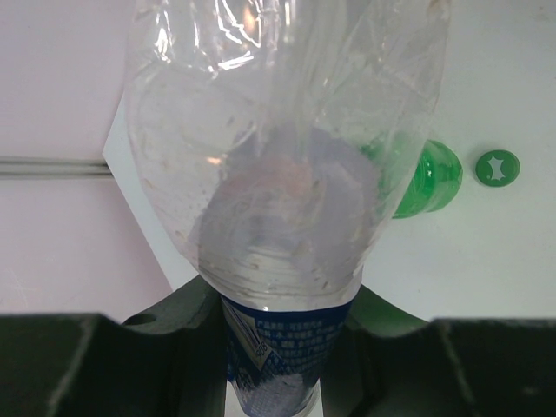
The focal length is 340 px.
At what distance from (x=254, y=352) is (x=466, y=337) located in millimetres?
67

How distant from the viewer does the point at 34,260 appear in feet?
1.843

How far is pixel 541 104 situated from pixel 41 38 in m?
0.656

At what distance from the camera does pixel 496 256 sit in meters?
0.285

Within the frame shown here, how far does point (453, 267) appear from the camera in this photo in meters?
0.307

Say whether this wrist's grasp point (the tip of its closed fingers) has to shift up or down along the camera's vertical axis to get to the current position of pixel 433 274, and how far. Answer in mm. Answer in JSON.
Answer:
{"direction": "down", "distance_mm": 42}

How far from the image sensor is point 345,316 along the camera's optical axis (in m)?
0.077

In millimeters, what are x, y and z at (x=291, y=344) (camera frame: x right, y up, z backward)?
(3, -33, -84)

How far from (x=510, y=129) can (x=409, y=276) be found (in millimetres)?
156

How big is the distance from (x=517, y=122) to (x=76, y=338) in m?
0.326

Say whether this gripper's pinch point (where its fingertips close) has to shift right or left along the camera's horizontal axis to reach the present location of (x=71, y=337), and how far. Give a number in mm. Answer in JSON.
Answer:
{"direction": "left", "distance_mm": 19}

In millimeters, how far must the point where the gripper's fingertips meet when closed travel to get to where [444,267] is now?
226

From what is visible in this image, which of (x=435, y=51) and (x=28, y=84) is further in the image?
(x=28, y=84)

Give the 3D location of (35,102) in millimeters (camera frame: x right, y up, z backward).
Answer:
(-430, 191, -588)

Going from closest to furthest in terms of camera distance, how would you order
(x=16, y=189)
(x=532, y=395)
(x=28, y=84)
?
1. (x=532, y=395)
2. (x=28, y=84)
3. (x=16, y=189)

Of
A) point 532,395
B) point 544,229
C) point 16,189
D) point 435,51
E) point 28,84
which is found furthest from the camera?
point 16,189

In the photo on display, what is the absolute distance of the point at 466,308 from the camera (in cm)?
30.3

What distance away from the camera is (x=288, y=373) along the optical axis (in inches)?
3.60

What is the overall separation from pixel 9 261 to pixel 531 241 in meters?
0.693

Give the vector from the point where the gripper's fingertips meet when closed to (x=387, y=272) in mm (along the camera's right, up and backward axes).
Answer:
(112, -45, -198)

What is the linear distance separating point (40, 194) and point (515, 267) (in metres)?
0.765

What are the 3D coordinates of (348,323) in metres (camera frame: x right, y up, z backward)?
(0.013, -0.022, -0.066)

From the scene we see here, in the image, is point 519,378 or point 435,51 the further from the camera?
point 435,51

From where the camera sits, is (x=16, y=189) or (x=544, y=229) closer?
(x=544, y=229)

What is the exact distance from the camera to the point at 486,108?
28.1cm

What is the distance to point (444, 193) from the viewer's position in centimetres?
25.4

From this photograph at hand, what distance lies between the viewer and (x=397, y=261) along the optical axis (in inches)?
13.39
